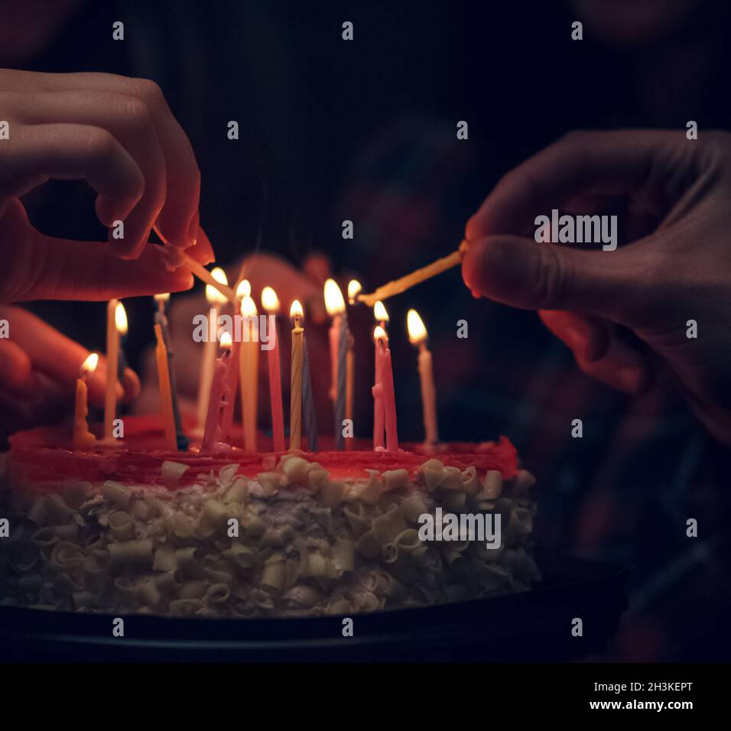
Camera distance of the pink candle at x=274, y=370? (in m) 0.434 metres.
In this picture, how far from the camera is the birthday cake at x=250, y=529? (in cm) 39.4 centimetres.
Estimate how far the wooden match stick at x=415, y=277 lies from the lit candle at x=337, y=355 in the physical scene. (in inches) 1.9 inches.
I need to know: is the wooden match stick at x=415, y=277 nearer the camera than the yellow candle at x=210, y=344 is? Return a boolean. True
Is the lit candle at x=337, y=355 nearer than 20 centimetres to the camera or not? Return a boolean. False
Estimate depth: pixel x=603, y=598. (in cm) 39.5 centimetres.
